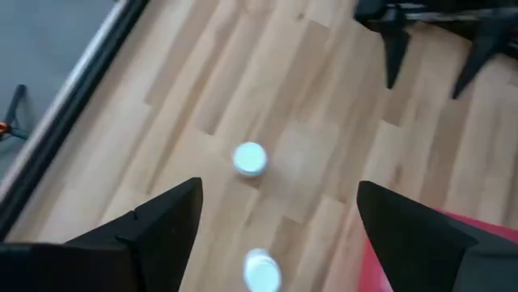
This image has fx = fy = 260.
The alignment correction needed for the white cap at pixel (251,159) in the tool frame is 2.2 cm left and 6.2 cm down.
